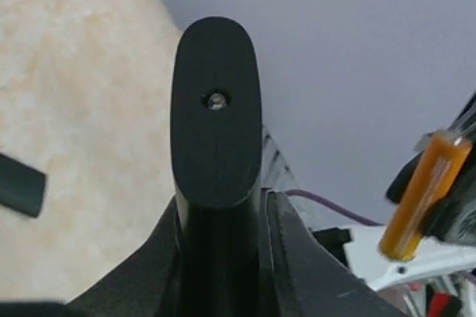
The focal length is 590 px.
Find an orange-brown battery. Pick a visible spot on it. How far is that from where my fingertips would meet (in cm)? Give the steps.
Where the fingertips would meet: at (234, 206), depth ~ 14.9 cm
Orange-brown battery: at (446, 150), depth ~ 15.9 cm
Ahead = object depth - fingertip depth = 15.9 - 14.9 = 1.0 cm
Right of the fingertips ~ 5.8 cm
Down from the fingertips ~ -1.4 cm
Total distance = sqrt(ahead**2 + right**2 + down**2) = sqrt(1.0**2 + 5.8**2 + (-1.4)**2) = 6.0 cm
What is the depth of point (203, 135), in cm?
9.4
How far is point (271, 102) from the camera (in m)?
0.829
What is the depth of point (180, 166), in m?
0.092
